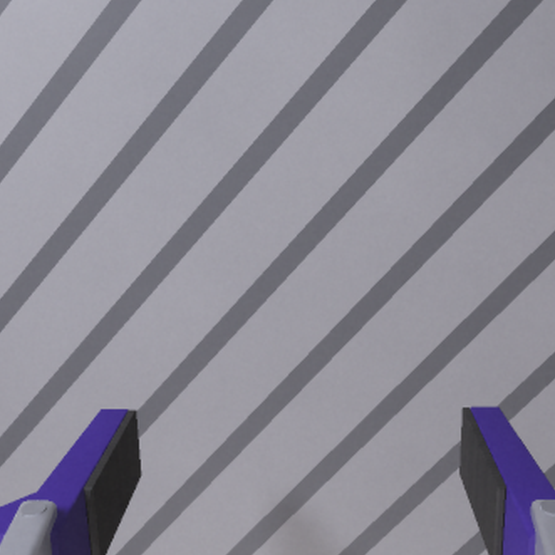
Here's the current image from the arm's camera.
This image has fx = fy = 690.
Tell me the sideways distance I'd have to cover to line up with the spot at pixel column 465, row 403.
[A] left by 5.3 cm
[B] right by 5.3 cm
B
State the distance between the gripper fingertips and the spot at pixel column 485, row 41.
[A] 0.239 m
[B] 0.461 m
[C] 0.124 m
C
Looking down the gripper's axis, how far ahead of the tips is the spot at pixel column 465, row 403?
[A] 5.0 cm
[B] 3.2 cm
A
